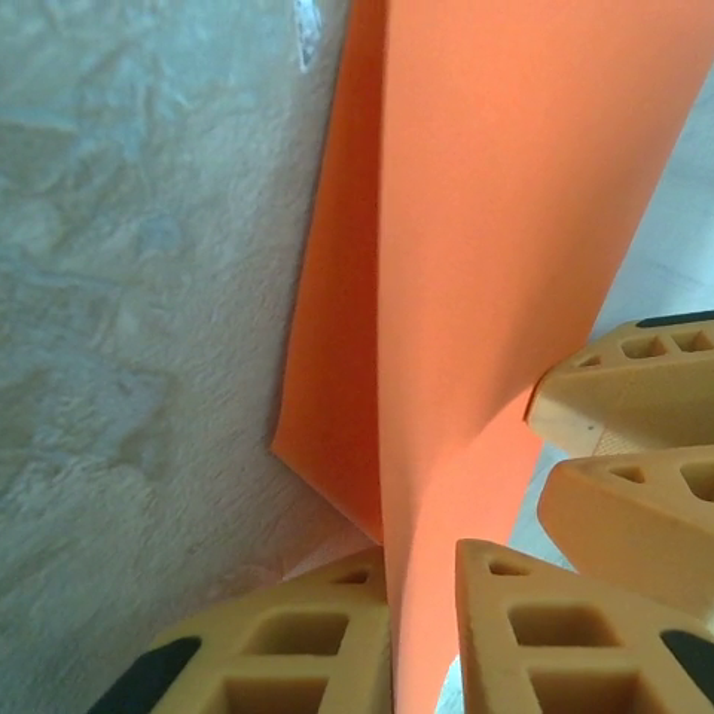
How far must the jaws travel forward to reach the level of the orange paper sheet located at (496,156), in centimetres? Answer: roughly 2.1 centimetres
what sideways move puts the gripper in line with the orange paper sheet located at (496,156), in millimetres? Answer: right 10 millimetres
